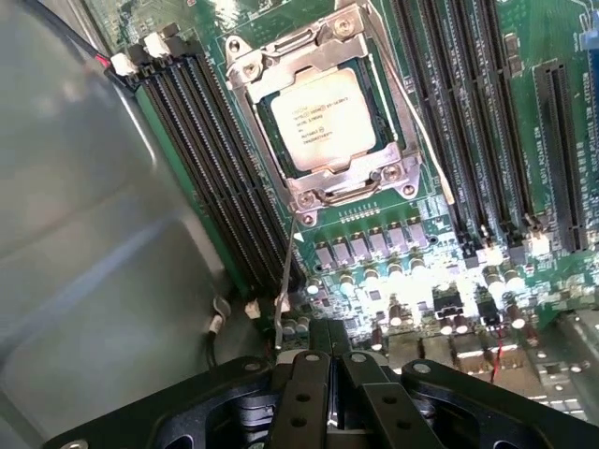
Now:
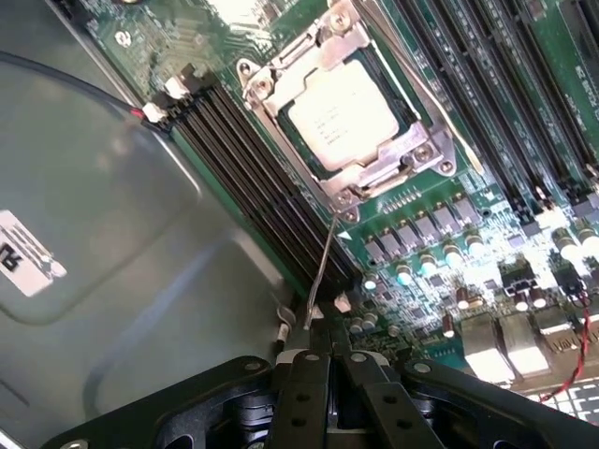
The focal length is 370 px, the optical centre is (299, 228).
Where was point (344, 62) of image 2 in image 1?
[338, 67]
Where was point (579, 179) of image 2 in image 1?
[516, 225]
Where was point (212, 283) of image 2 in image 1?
[153, 262]
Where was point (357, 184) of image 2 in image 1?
[323, 189]
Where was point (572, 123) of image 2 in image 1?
[522, 175]
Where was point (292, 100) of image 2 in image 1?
[277, 91]
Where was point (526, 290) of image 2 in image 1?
[452, 316]
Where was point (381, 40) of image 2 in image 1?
[378, 56]
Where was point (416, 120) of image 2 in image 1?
[393, 140]
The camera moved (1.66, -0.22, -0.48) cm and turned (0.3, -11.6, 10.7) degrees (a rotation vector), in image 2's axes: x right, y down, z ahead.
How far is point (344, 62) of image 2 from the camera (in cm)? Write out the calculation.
Match in image 1: (338, 67)
Lens distortion: small
Corrected for the turn = (338, 67) rotated by (-0.3, 11.6, -10.7) degrees = (384, 52)
Parallax in x = 384 − 344 = 40 px
Pixels from centre = 384 − 299 = 85 px
Depth = (focal length × move right − pixels from centre × move ahead) ÷ parallax = (370 × 1.66 − 85 × (-0.48)) ÷ 40 = (614.2 − (-40.8)) ÷ 40 = 655 ÷ 40 = 16.4 cm
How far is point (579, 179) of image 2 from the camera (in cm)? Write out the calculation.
Match in image 1: (516, 225)
Lens distortion: small
Corrected for the turn = (516, 225) rotated by (-0.3, 11.6, -10.7) degrees = (626, 172)
Parallax in x = 626 − 579 = 47 px
Pixels from centre = 626 − 299 = 327 px
Depth = (focal length × move right − pixels from centre × move ahead) ÷ parallax = (370 × 1.66 − 327 × (-0.48)) ÷ 47 = (614.2 − (-156.96)) ÷ 47 = 771.16 ÷ 47 = 16.4 cm
